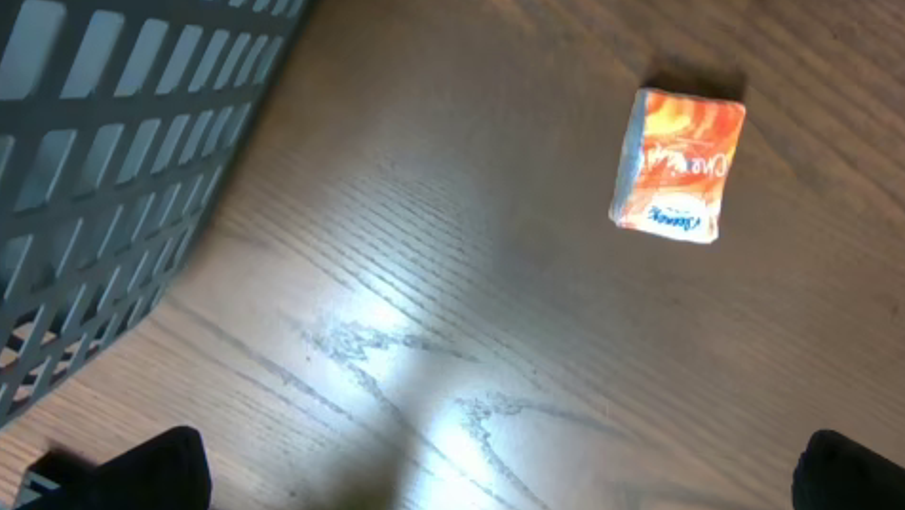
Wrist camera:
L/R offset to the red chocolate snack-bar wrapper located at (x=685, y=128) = 10cm right.
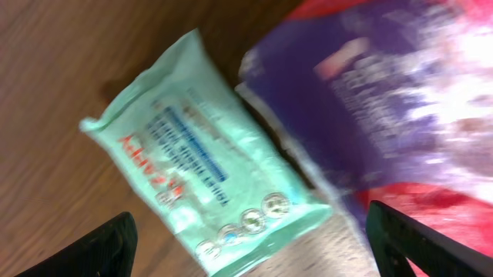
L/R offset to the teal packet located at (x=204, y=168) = 2cm left.
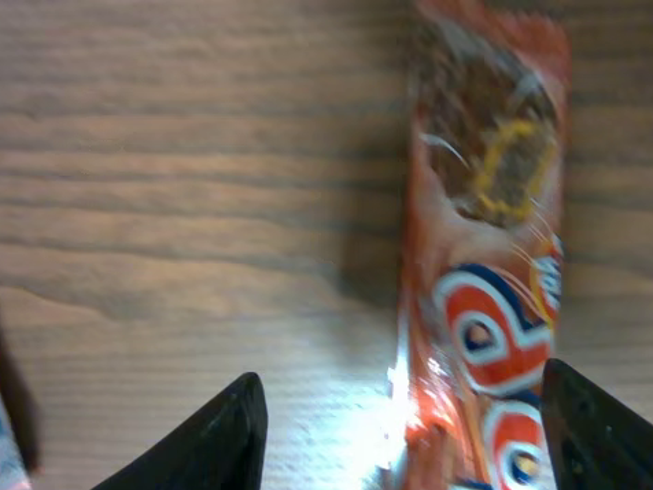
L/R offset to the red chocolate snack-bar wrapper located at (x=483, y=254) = 2cm right.
